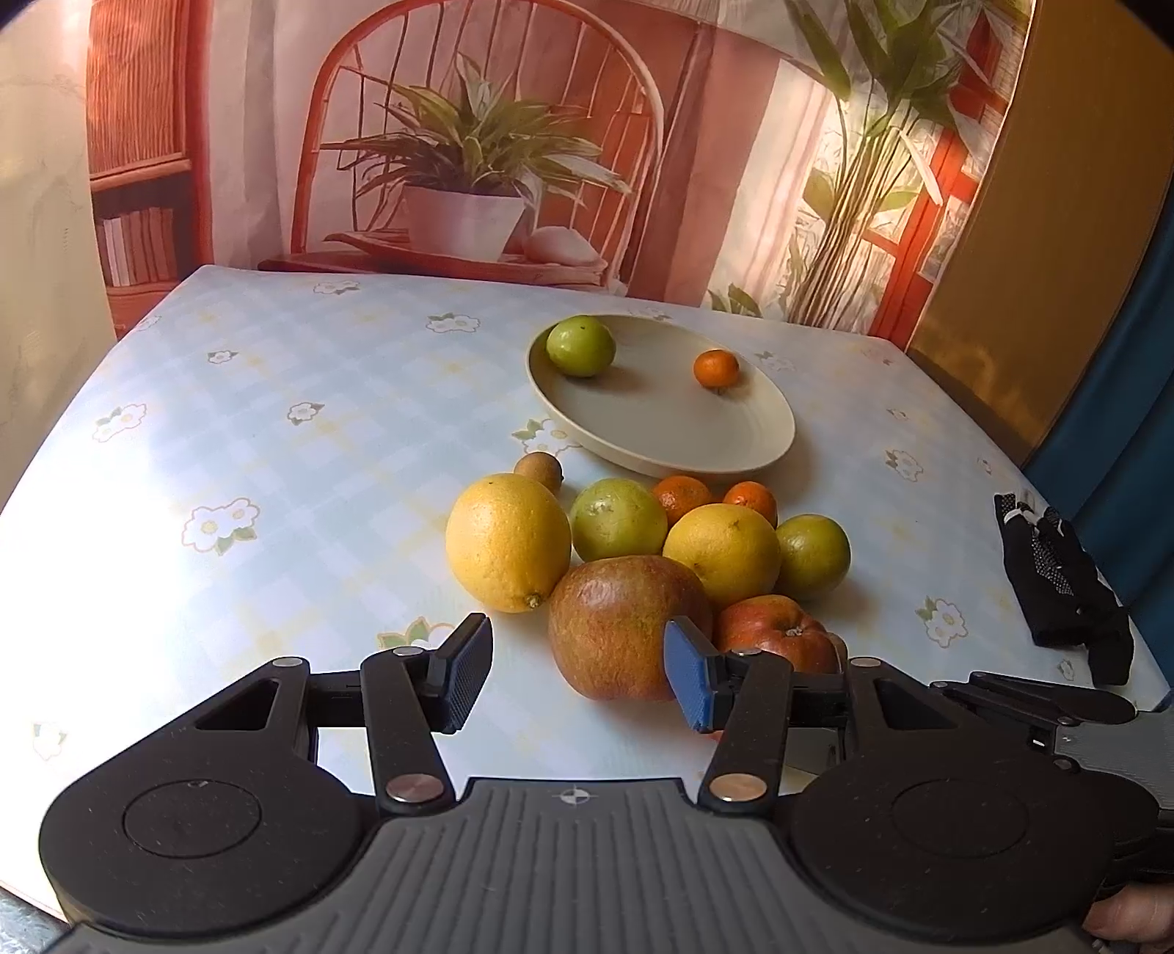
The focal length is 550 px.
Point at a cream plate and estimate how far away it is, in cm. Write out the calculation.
Location: (683, 439)
Edges: (525, 351), (790, 446)
Apparent size = √((790 − 525)² + (446 − 351)²) = 282 px
Real size ≈ 19.3 cm
Distance = focal length × real size / apparent size = 550 × 19.3 / 282 = 37.6 cm
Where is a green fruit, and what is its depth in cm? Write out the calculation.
Location: (580, 344)
Edges: (551, 362), (611, 332)
Apparent size = √((611 − 551)² + (362 − 332)²) = 67 px
Real size ≈ 4.7 cm
Distance = focal length × real size / apparent size = 550 × 4.7 / 67 = 38.6 cm
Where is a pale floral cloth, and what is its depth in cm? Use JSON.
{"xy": [257, 454], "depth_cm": 28.5}
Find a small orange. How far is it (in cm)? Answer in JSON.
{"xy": [716, 366], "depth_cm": 40.5}
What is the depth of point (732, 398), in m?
0.419
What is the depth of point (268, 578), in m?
0.231
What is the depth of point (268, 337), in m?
0.375
